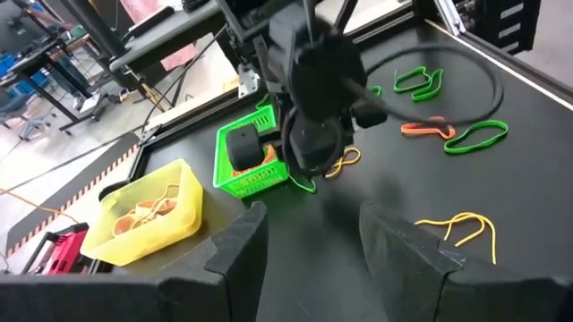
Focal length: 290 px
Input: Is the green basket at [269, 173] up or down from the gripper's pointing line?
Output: Down.
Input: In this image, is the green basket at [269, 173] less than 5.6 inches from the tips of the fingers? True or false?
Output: False.
